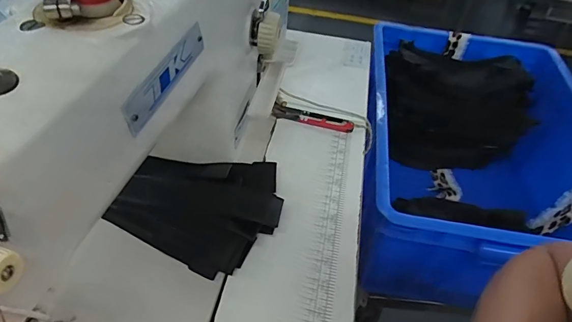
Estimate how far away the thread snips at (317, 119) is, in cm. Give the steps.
Edges: (272, 109), (353, 130)
Real span ~ 10.5 cm
Span in the image = sqrt((353 - 272)**2 + (130 - 109)**2) = 84 px
Focal length ~ 410 px
Distance from the camera = focal length * real span / span in the image = 410 * 10.5 / 84 = 51.2 cm
